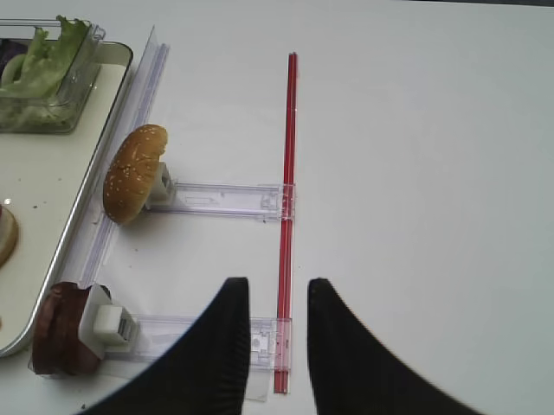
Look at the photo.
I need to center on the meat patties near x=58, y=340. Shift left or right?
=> left
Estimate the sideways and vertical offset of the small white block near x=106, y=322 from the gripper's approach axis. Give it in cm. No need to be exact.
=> 12 centimeters to the left, 11 centimeters down
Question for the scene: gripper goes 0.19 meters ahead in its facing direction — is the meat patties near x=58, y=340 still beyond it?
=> nope
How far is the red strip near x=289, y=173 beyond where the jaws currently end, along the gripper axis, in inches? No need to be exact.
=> around 12 inches
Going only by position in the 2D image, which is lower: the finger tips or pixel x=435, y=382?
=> pixel x=435, y=382
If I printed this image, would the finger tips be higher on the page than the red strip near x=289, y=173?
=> nope
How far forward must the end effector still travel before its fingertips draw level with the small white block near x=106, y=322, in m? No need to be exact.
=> around 0.14 meters
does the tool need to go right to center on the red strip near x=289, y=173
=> yep
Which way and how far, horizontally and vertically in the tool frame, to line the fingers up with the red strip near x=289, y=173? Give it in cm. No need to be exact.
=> 1 centimeter to the right, 6 centimeters down
